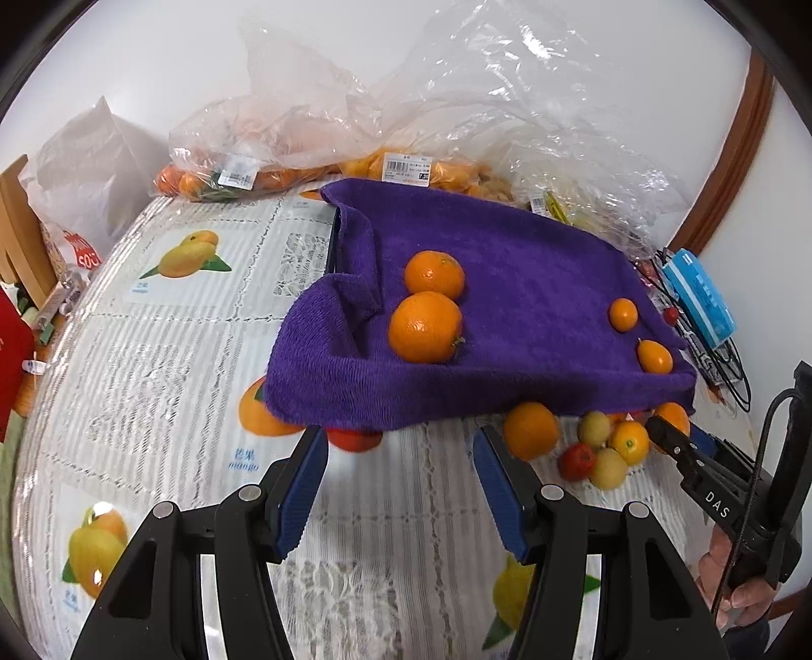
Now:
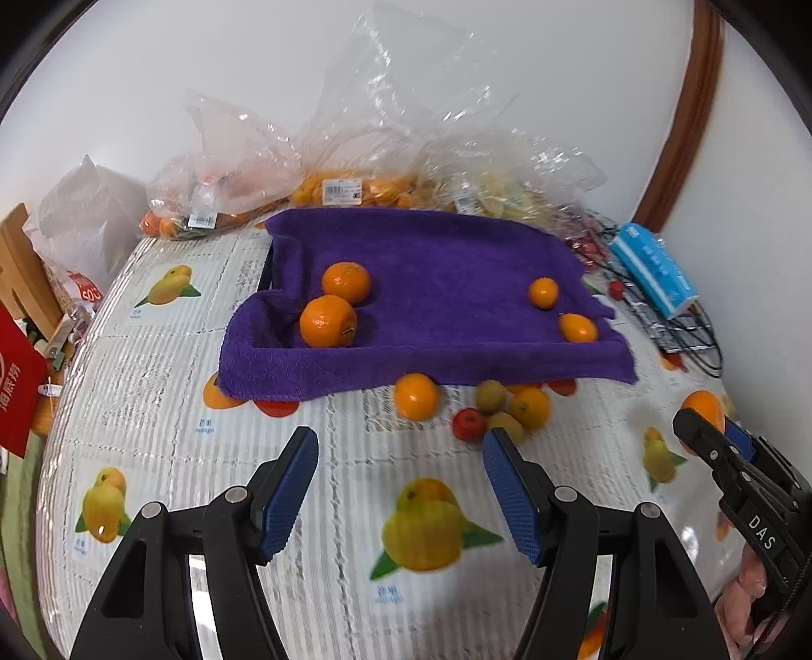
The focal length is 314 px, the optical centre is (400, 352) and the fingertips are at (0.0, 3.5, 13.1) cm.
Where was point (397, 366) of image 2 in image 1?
[501, 390]
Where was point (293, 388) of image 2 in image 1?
[381, 415]
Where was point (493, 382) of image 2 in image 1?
[599, 413]
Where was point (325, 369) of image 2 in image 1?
[424, 391]
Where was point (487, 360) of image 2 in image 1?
[581, 387]
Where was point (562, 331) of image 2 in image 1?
[640, 359]
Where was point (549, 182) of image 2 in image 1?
[647, 201]
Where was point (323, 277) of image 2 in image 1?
[408, 266]
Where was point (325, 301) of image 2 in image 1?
[429, 300]
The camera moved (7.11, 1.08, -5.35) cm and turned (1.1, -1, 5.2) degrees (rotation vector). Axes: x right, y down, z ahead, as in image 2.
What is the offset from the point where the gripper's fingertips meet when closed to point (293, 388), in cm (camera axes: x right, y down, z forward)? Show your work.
Match in image 1: (381, 415)
Lens distortion: small
Corrected for the turn = (381, 415) rotated by (-1.1, 1, -5.2) degrees = (393, 422)
Disparity in x = 393 − 293 = 100 px
Pixels from centre = 393 − 400 = -7 px
Depth = (focal length × move right − pixels from centre × move ahead) ÷ disparity = (314 × 7.11 − (-7) × (-5.35)) ÷ 100 = (2232.54 − 37.45) ÷ 100 = 2195.09 ÷ 100 = 22.0 cm
Right of the camera ≈ -7.8 cm
Down from the camera ≈ 2.6 cm
Offset = (right, down, depth) − fingertips = (-7.8, 2.6, 22.0) − (0.0, 3.5, 13.1) = (-7.8, -0.9, 8.9) cm
Between the fingers? no
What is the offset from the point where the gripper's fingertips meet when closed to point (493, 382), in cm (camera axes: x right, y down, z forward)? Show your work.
Match in image 1: (599, 413)
Lens distortion: too large to triangulate
Depth by eye ≈ 22.6 cm
Right of the camera ≈ 6.9 cm
Down from the camera ≈ 2.2 cm
Offset = (right, down, depth) − fingertips = (6.9, 2.2, 22.6) − (0.0, 3.5, 13.1) = (6.9, -1.3, 9.5) cm
Between the fingers? no
